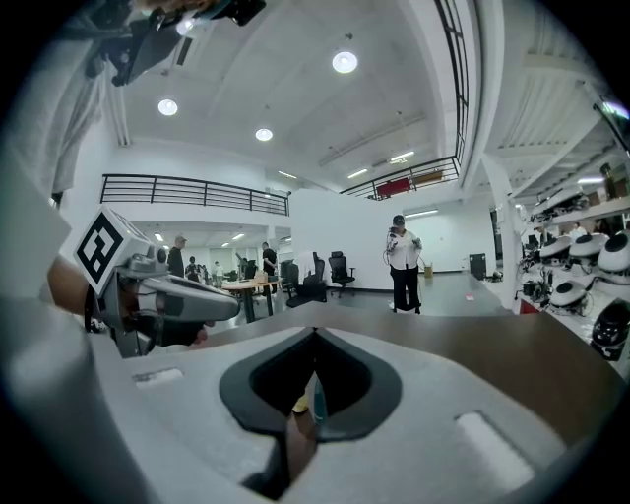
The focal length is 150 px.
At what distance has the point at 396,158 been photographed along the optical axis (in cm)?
603.6

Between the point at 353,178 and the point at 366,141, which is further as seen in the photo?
the point at 353,178

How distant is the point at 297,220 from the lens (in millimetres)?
5188

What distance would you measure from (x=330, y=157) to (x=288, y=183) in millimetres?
2544

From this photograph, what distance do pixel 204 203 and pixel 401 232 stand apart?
16.188 ft

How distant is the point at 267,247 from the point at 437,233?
5.678 meters

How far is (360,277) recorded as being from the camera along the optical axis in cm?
382.5

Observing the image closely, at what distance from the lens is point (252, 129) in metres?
4.057

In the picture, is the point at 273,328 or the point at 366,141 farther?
the point at 366,141

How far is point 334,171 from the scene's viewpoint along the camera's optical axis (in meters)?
7.753

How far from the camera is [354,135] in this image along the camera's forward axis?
16.885 ft

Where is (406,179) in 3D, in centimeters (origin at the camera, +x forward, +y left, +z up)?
(426.6, -298.3, 259.2)

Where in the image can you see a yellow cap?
(300, 405)

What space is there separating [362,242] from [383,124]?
16.673 ft

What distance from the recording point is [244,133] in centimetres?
410.0

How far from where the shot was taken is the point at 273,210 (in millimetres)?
5586

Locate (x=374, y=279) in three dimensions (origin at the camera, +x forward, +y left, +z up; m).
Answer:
(3.596, -1.437, -0.571)

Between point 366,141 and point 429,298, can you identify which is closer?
point 429,298
